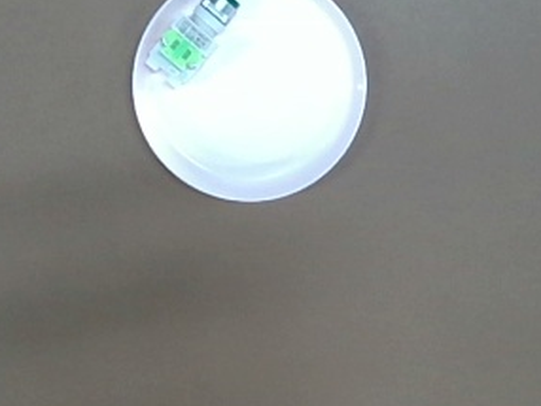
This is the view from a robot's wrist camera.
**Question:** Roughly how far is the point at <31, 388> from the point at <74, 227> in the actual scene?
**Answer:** about 15 cm

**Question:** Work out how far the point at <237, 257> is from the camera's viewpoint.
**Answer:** about 62 cm

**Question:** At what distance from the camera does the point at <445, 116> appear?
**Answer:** about 60 cm

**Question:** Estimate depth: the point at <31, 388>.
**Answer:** about 64 cm

